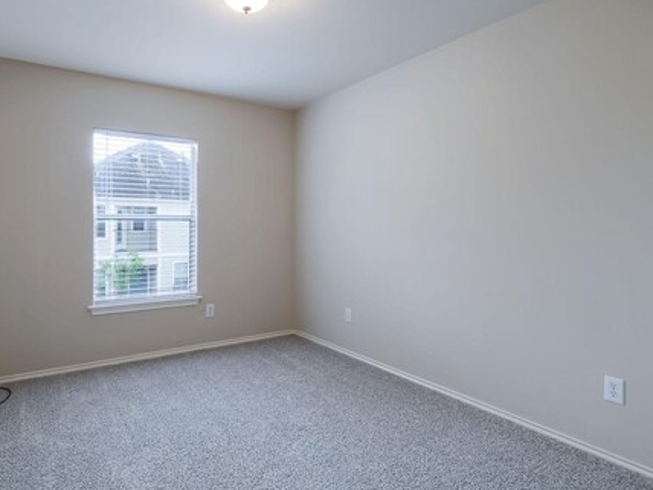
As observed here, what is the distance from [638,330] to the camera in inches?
88.6

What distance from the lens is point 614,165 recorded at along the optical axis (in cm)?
230

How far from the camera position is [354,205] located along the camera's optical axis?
3.96 meters

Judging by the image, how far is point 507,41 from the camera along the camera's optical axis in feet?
8.93

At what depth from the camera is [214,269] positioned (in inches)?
166

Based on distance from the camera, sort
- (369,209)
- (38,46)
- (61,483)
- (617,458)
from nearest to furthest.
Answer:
1. (61,483)
2. (617,458)
3. (38,46)
4. (369,209)

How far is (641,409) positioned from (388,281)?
1799 mm

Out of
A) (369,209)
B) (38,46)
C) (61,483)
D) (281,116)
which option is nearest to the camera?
(61,483)

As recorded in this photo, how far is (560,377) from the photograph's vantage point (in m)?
2.56

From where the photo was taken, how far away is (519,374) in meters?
2.75

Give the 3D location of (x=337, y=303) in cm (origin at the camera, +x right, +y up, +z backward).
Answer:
(10, -54, -419)

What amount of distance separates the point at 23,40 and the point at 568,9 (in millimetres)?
3360

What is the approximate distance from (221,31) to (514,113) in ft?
6.22

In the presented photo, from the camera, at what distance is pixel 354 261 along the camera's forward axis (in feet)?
13.0

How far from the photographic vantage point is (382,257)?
3695mm

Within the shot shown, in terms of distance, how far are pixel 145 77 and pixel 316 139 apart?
1.66 meters

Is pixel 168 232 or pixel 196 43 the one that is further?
pixel 168 232

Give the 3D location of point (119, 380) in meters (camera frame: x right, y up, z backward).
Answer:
(-1.56, -1.02, -3.27)

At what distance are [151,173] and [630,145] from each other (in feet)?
11.4

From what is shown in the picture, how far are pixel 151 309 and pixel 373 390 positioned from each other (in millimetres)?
2041

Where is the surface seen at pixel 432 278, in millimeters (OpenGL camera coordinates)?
(758, -239, -3271)

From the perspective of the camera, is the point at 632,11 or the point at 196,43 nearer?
the point at 632,11
